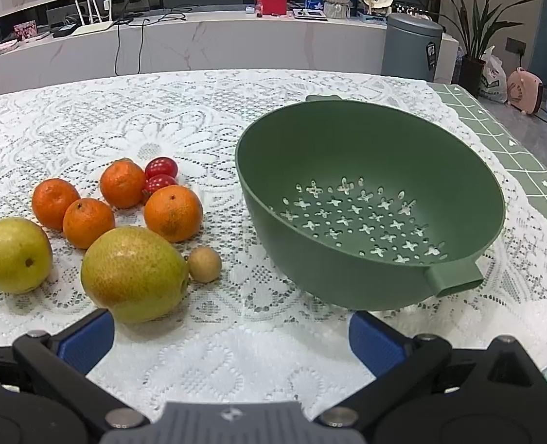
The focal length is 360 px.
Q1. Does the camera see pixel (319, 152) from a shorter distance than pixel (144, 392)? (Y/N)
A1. N

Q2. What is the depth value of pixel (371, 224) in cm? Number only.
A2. 31.4

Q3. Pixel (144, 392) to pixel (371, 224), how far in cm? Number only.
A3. 22.7

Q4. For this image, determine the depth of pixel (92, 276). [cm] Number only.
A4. 20.0

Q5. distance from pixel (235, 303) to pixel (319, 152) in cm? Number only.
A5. 16.0

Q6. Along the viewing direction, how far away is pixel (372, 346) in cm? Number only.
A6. 11.6

